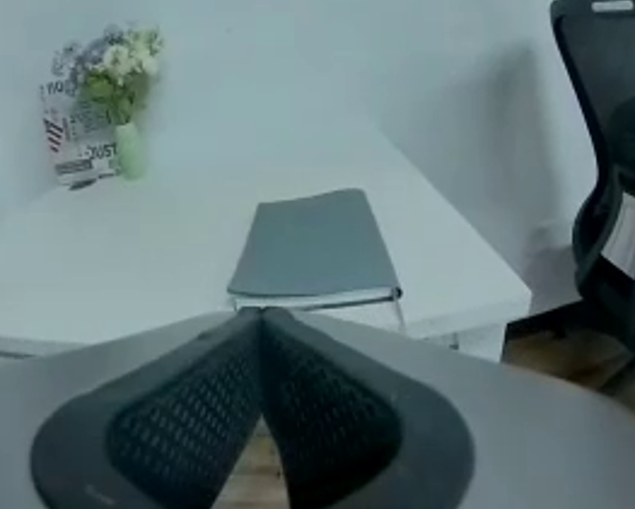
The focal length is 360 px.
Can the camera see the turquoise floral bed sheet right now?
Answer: no
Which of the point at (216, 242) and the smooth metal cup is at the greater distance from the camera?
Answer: not in view
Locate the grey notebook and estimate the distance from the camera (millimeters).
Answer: (319, 249), 403 mm
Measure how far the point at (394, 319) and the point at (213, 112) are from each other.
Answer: ~654 mm
